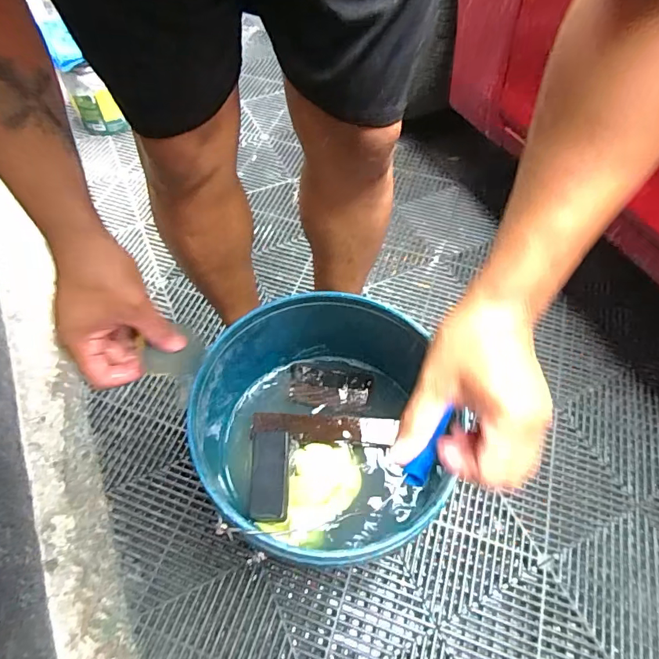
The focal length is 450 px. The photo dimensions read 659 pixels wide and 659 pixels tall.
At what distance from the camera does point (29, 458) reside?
0.793 metres

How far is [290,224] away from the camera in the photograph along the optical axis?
1095mm

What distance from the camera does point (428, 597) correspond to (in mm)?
689

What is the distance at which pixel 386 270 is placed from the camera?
1023 millimetres

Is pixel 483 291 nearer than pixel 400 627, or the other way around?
pixel 483 291

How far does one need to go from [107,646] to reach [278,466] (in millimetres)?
393

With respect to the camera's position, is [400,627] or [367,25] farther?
[400,627]

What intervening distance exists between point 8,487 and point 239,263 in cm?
50.1

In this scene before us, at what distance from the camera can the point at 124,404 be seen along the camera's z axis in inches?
32.79

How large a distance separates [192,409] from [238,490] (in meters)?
0.145

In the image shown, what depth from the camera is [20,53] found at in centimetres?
32.5

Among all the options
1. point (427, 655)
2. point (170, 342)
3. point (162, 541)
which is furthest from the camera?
point (162, 541)

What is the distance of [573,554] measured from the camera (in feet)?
2.387

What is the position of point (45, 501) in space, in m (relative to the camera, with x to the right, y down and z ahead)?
(-0.484, 0.293, 0.764)

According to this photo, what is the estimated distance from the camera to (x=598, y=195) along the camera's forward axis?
11.36 inches

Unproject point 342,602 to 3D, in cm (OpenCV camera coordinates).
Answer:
(1.9, 41.3, 68.6)

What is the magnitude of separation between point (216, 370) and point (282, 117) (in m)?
0.941

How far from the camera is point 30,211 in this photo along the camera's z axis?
1.180ft

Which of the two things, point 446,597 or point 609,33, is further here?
point 446,597

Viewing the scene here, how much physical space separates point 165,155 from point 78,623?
0.686 m

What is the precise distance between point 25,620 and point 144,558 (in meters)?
0.161

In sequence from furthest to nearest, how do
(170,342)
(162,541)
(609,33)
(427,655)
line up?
(162,541)
(427,655)
(170,342)
(609,33)

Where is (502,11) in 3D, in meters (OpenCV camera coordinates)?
(0.309, -0.569, 0.813)
